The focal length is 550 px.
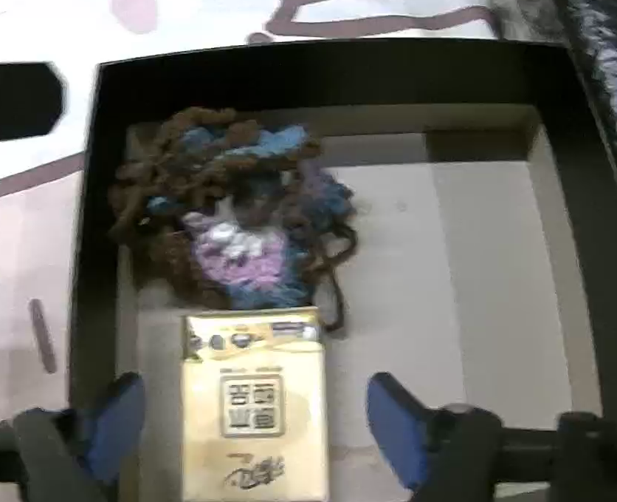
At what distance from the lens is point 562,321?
0.776ft

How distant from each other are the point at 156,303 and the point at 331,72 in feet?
0.41

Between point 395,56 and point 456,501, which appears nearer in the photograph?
point 456,501

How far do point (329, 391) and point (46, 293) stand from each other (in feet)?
0.47

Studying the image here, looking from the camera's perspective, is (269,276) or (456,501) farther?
(269,276)

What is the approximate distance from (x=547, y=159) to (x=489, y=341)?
0.303ft

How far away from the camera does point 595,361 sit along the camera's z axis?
0.699ft

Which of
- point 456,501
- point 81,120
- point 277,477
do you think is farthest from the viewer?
point 81,120

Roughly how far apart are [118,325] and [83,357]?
34 millimetres

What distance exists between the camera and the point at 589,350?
0.715 ft

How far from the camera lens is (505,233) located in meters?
0.25

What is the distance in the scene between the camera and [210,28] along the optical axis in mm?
291

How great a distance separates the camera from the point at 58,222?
25.4 centimetres

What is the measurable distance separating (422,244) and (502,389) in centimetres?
7.6

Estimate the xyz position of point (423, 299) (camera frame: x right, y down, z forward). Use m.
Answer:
(0.052, 0.021, 0.242)

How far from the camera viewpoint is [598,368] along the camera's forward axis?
0.21 meters

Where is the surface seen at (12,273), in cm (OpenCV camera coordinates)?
(-14.8, 1.2, 24.6)

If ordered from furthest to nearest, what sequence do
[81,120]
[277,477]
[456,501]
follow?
[81,120] → [277,477] → [456,501]

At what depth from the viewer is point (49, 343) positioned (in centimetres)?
23.5

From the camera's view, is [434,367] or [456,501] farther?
[434,367]

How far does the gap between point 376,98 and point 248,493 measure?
0.581ft

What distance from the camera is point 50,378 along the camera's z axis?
0.752 feet

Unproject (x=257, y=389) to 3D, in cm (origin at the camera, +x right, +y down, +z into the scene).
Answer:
(-1.9, 5.4, 20.6)
